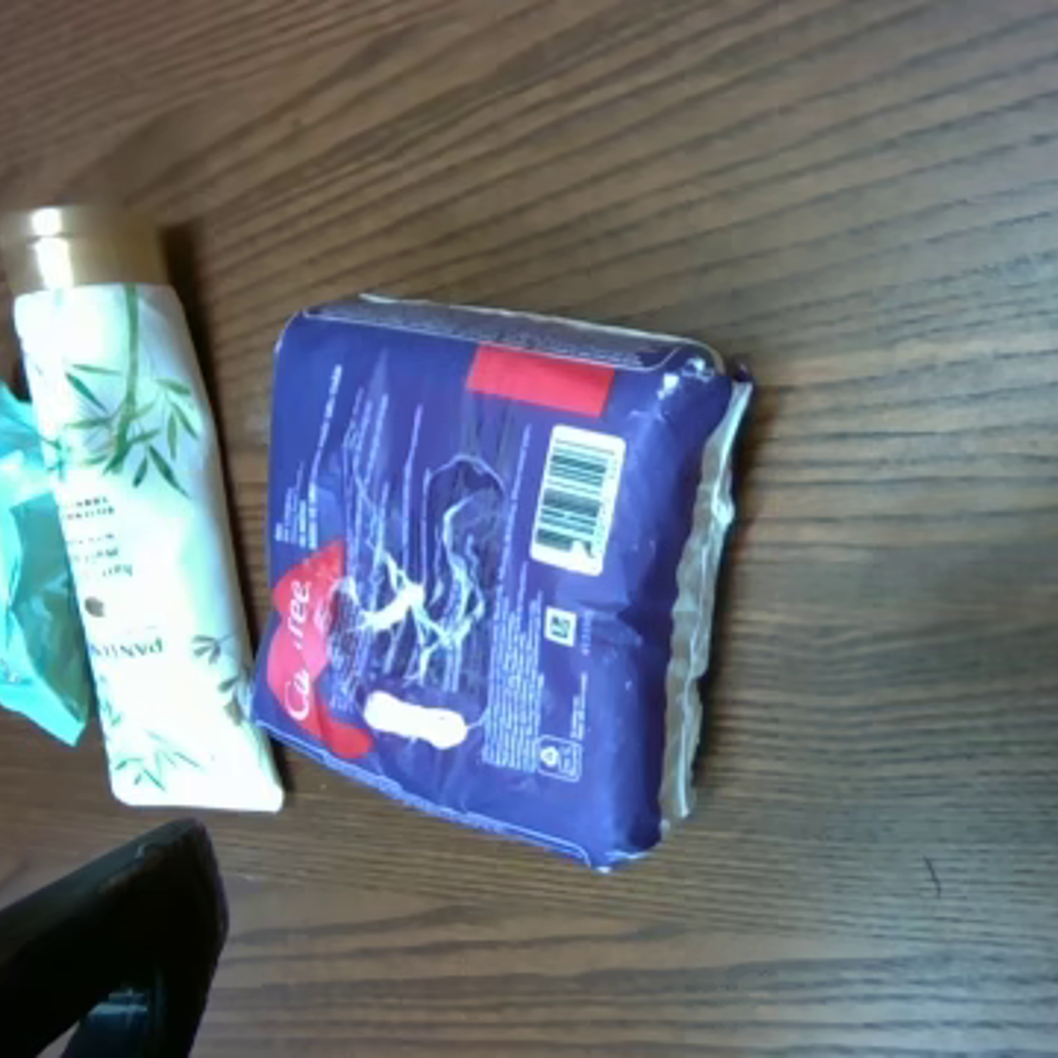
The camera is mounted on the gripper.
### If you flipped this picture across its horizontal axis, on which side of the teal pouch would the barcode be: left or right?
Right

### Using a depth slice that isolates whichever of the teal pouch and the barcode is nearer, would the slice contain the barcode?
Yes

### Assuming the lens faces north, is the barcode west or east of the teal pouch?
East

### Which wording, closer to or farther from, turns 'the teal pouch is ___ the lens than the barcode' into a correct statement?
Farther from

